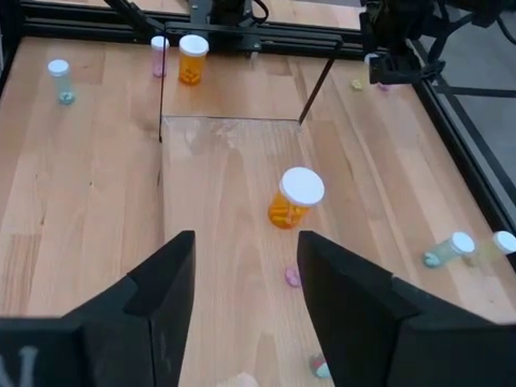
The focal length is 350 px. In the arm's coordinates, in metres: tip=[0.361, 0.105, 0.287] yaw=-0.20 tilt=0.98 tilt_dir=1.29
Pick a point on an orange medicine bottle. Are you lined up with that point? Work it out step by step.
Orange medicine bottle: pixel (299, 195)
Where the gripper would land if lowered vertically: (188, 370)
Error right in the picture ≈ 0.102 m
Error up in the picture ≈ 0.154 m
Picture right, in the arm's axes = (cos(yaw), sin(yaw)) = (cos(-0.20), sin(-0.20)) = (0.980, -0.199)
Picture up, in the arm's axes = (-sin(yaw), cos(yaw)) = (0.199, 0.980)
Move = error right × picture right + error up × picture up = 0.102 × (0.980, -0.199) + 0.154 × (0.199, 0.980) = (0.131, 0.131) m
Target = tip + move = (0.361, 0.105) + (0.131, 0.131) = (0.492, 0.236) m
Length of the move = √(0.131² + 0.131²) = 0.185 m
Lined up (within 0.02 m)? 0.185 ≥ 0.02, so no
